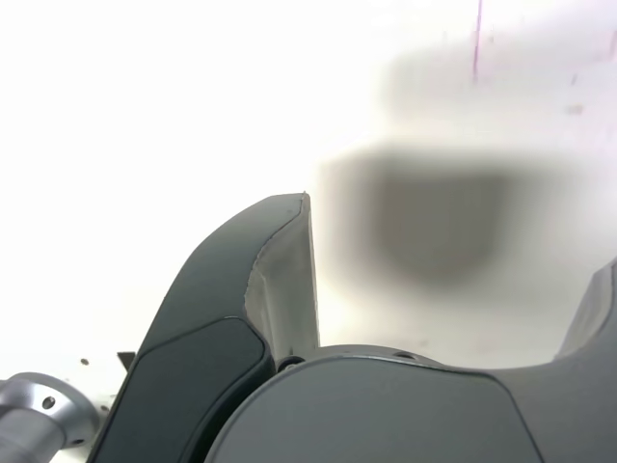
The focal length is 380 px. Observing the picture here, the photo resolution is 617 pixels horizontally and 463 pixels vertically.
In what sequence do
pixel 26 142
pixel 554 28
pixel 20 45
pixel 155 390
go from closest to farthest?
1. pixel 155 390
2. pixel 554 28
3. pixel 20 45
4. pixel 26 142

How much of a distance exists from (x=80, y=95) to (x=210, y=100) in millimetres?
85

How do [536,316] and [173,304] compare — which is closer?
[173,304]

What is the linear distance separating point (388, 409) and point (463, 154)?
0.19 metres

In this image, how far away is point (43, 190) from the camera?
270mm

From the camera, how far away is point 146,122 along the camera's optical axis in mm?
234

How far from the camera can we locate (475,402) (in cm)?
5.3

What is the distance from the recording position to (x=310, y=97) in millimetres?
212

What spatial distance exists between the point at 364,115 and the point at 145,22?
0.13 m

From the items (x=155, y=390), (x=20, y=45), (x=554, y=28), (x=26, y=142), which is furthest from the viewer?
(x=26, y=142)

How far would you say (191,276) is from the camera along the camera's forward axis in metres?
0.09

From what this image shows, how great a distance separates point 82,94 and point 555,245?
1.010ft

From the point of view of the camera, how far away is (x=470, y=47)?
0.19 meters

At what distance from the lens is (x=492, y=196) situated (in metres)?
0.22

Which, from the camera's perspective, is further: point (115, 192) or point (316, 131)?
point (115, 192)

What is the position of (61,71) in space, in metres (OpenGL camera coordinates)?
(-0.149, 0.098, -0.227)

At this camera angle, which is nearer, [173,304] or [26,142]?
[173,304]

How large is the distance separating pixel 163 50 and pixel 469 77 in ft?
0.55

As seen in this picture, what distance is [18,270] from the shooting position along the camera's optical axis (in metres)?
0.31

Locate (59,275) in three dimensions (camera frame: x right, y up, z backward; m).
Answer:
(-0.203, -0.036, -0.308)

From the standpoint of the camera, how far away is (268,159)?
0.765 ft

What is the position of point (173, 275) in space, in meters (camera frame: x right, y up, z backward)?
(-0.102, -0.033, -0.289)

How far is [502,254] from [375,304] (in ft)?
0.30
